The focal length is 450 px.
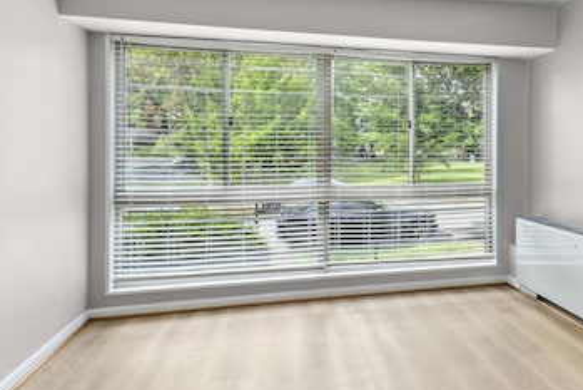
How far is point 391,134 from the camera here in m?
4.13

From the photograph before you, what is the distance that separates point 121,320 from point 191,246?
0.72 meters

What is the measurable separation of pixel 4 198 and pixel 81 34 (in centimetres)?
151

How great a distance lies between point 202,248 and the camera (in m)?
4.13

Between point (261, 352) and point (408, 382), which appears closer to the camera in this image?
point (408, 382)

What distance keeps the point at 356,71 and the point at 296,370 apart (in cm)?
252

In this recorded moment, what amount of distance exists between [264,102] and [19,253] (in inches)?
77.2

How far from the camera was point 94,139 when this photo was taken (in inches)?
155

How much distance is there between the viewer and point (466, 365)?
2738 millimetres

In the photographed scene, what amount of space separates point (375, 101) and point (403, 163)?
650 mm

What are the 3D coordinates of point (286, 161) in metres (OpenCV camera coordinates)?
(-0.01, -0.31, 4.08)

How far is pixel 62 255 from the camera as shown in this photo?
11.8 feet

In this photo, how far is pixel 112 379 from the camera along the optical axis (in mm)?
3044

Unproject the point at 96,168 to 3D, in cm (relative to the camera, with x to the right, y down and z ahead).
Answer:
(-147, -24, 395)

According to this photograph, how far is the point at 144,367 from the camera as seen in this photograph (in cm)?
315

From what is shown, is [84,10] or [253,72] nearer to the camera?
[84,10]

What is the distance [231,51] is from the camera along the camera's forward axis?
390 cm

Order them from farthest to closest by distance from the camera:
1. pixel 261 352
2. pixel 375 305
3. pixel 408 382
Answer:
pixel 375 305 → pixel 261 352 → pixel 408 382

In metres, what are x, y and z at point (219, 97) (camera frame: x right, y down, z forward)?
(-0.57, -0.84, 3.96)

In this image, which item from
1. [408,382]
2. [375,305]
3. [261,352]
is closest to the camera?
[408,382]

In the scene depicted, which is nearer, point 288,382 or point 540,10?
point 288,382

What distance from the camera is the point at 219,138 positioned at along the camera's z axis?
13.1 feet

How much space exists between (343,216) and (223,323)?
1.31 meters
